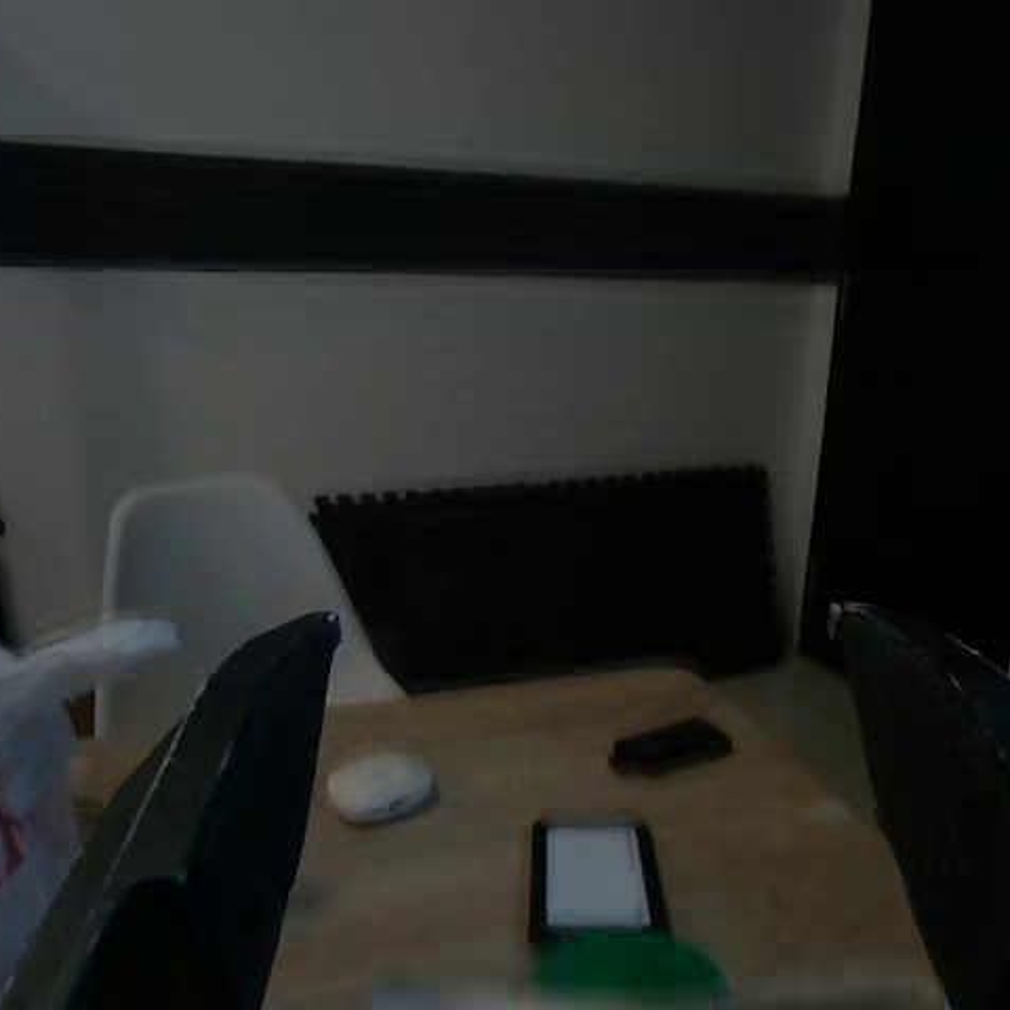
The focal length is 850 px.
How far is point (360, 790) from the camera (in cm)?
61.2
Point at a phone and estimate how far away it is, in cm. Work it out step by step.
Position in the image: (594, 867)
Edges: (534, 882), (657, 870)
Apparent size = √((657 - 534)² + (882 - 870)²) = 124 px
Physical size ≈ 8.1 cm
Distance from the camera = focal length · physical size / apparent size = 850 · 8.1 / 124 = 55.5 cm
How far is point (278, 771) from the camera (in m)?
0.09
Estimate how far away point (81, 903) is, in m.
0.06
